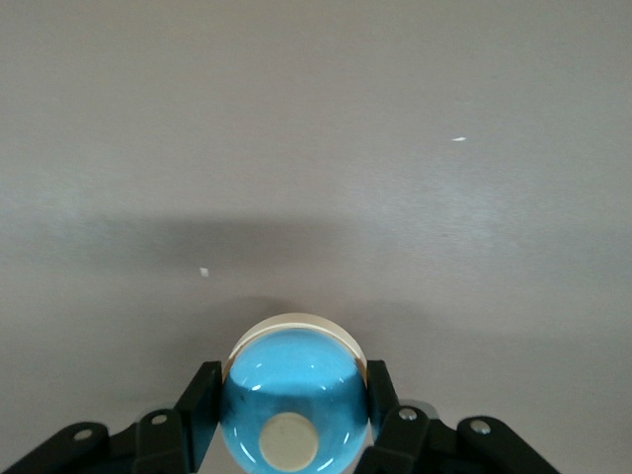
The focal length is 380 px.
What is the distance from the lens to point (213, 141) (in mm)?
221

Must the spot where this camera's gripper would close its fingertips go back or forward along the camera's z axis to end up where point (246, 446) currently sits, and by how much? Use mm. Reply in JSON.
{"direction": "back", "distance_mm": 35}

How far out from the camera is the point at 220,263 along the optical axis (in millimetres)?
222

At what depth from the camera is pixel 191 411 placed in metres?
0.119

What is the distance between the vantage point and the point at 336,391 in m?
0.131

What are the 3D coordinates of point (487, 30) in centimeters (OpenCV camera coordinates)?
(9.6, -11.8, 21.4)

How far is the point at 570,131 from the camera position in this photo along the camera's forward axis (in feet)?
0.702

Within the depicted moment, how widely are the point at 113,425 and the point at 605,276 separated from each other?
300mm

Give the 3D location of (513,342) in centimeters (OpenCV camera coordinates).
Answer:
(11.2, 5.9, 21.7)

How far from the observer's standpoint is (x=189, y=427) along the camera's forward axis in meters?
0.118

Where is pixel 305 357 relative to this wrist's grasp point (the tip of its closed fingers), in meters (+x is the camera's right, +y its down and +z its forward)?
(0.006, -0.018, -0.031)

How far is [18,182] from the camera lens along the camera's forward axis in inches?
8.88

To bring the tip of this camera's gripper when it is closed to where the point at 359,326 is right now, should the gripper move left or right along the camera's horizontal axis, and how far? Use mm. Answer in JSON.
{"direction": "right", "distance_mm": 35}

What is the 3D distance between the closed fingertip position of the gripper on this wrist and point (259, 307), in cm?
6.6

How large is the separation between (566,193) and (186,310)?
9.00 inches

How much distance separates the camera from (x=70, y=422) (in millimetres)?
228

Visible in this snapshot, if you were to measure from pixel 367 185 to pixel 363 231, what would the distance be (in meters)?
0.027

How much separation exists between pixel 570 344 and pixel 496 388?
0.049 m

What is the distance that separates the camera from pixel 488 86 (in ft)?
0.705

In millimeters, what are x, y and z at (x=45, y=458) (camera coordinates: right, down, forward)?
(-68, 55, 95)

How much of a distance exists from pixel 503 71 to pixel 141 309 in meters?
0.250

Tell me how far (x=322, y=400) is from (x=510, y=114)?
0.186m
